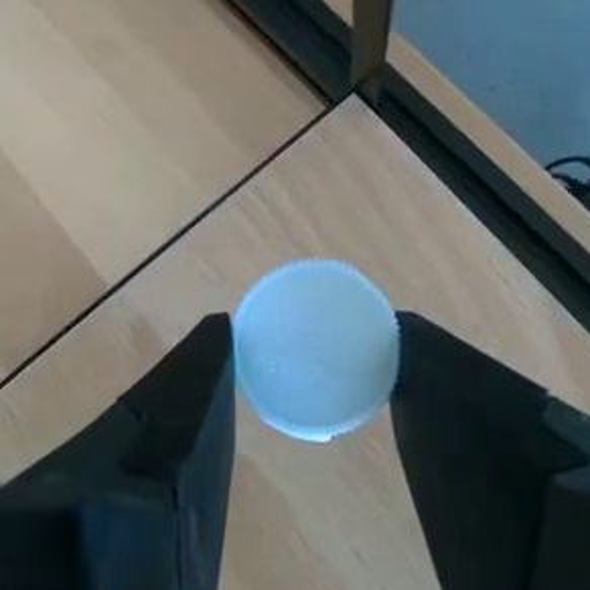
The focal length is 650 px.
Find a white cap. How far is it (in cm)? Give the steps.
Pixel: (315, 327)
Opposite edges: (316, 260), (316, 440)
Size in the image = 440 - 260 = 180 px
Physical size ≈ 2.7 cm
Depth = focal length * physical size / size in the image = 650 * 2.7 / 180 = 9.8 cm
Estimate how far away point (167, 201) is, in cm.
22.1
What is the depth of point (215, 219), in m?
0.173
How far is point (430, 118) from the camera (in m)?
0.186
